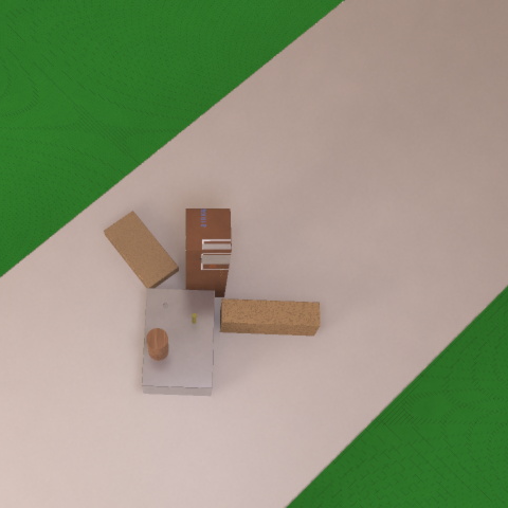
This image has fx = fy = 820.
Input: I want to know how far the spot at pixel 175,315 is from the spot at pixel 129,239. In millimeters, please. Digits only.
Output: 145
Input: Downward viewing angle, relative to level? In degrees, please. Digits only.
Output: 69
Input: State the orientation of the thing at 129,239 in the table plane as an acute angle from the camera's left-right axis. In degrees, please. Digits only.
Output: 51
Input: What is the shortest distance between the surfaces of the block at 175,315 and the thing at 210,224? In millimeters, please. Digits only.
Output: 5
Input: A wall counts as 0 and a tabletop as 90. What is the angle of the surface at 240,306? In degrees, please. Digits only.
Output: 90
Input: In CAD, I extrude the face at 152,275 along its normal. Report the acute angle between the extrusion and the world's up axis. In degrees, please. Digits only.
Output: 1
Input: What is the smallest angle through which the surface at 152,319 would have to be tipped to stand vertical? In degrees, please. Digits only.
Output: 90
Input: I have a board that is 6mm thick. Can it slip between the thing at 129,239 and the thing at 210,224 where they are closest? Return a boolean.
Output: True
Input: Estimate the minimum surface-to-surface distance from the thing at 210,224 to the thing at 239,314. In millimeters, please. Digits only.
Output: 19
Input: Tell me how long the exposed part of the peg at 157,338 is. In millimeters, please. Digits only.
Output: 62
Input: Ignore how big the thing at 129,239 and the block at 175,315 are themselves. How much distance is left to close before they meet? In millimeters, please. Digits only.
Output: 11
